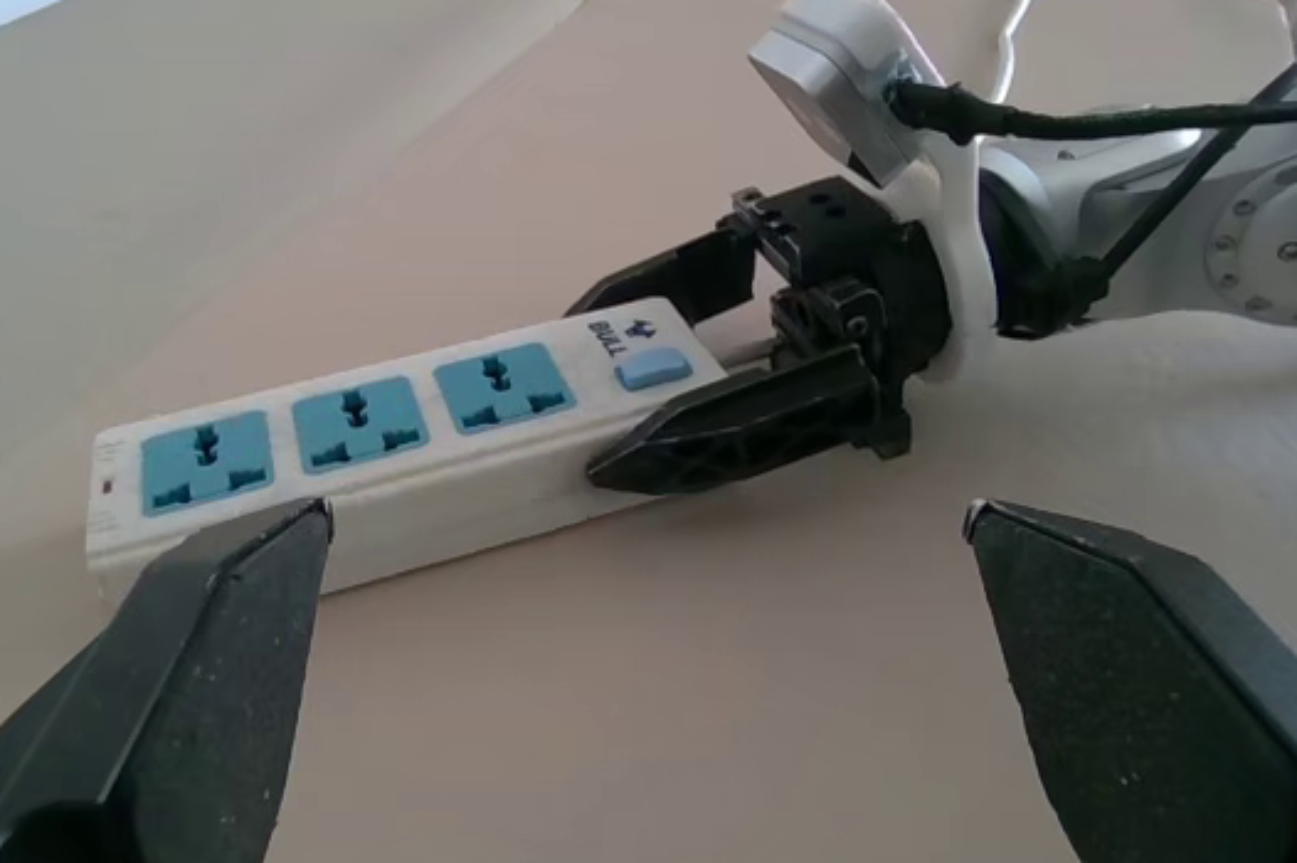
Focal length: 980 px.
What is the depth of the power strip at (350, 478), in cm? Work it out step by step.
Real size: about 15.5 cm
Endpoints: (88, 542), (658, 403)
Size in the image = sqrt((658 - 88)^2 + (542 - 403)^2) = 587 px
Distance = focal length * real size / size in the image = 980 * 15.5 / 587 = 25.9 cm
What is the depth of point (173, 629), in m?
0.069
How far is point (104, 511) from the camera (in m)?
0.258
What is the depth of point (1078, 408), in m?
0.315
